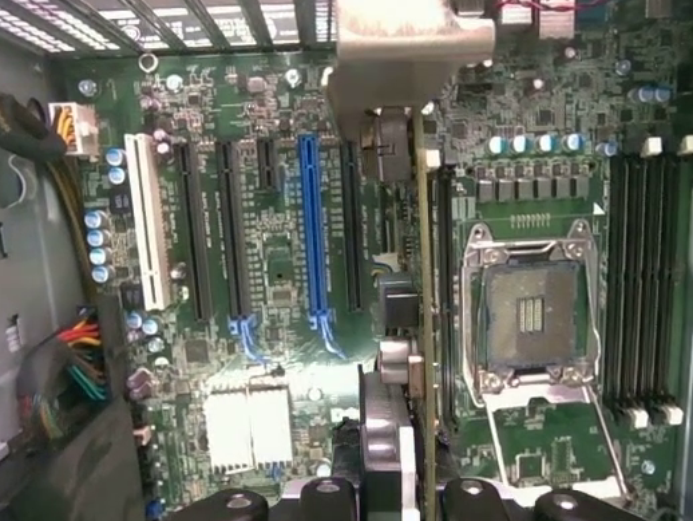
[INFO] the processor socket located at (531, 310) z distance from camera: 28.4 centimetres
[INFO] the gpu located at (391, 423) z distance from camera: 12.3 centimetres
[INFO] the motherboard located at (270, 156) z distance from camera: 26.0 centimetres
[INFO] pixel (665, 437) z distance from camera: 29.9 centimetres
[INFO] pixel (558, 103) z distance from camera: 27.1 centimetres
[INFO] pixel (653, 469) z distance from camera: 29.8 centimetres
